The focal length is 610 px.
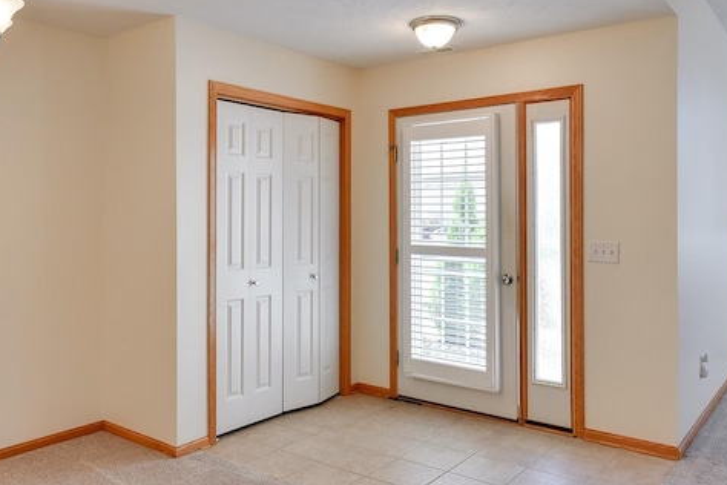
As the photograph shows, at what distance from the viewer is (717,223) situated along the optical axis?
431 centimetres

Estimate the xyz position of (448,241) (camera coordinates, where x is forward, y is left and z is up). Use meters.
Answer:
(4.14, -0.57, 0.01)

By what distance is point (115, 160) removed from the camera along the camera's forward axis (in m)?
3.70

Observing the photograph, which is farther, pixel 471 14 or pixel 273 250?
pixel 273 250

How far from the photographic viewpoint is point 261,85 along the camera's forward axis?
12.5 ft

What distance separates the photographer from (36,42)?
3.43 metres

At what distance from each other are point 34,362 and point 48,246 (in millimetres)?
670

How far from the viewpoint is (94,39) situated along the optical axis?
12.1 feet

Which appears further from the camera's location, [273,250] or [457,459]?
[273,250]

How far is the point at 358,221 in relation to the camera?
15.0ft

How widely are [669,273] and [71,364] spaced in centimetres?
347

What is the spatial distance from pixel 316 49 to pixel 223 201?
3.91 feet

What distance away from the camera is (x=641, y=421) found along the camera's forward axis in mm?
3448

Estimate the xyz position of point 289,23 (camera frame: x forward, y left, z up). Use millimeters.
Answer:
(3451, 421, 1237)

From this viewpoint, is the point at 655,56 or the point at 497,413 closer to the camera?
the point at 655,56

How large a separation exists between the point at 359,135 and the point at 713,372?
2971mm

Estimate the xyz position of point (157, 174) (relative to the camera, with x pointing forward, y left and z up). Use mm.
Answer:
(3437, 1163, 385)

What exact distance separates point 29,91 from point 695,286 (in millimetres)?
4051

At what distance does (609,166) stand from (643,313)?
0.85m

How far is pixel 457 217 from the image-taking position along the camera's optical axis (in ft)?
13.4

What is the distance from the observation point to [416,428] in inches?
151
